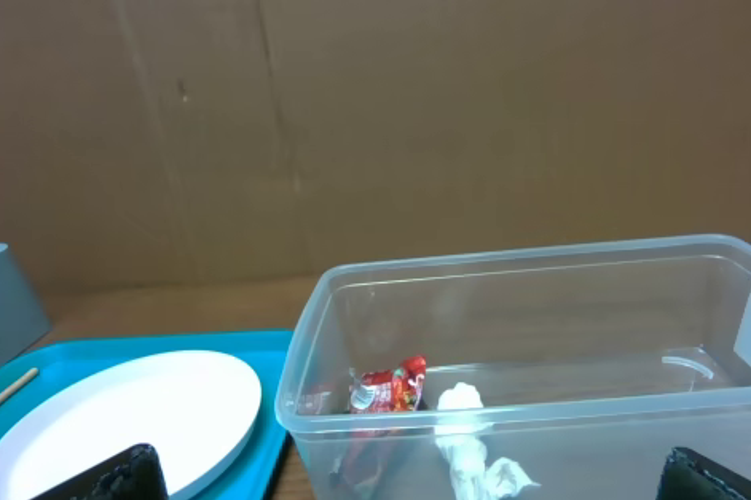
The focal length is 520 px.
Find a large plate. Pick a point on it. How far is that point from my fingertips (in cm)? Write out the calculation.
Where the fingertips would meet: pixel (407, 474), depth: about 9.5 cm
Large plate: pixel (128, 421), depth: about 40.8 cm
Ahead = object depth - fingertip depth = 40.8 - 9.5 = 31.3 cm
Right of the fingertips: about -22.2 cm
Down from the fingertips: about 7.4 cm
Distance = sqrt(ahead^2 + right^2 + down^2) = sqrt(31.3^2 + (-22.2)^2 + 7.4^2) = 39.1 cm
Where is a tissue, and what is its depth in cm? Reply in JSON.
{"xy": [469, 454], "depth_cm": 26.5}
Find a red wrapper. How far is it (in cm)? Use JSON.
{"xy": [389, 387], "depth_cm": 39.4}
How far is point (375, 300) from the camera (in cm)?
41.3
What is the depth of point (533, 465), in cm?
26.9
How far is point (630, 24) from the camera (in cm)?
51.9
